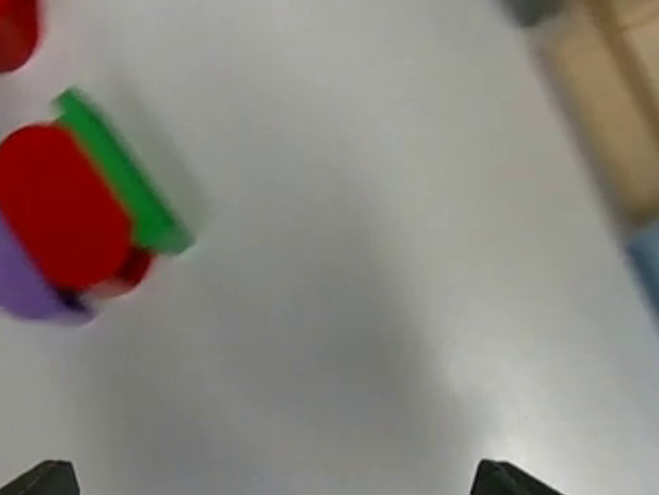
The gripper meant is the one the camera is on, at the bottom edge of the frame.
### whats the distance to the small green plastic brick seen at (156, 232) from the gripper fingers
About 153 mm

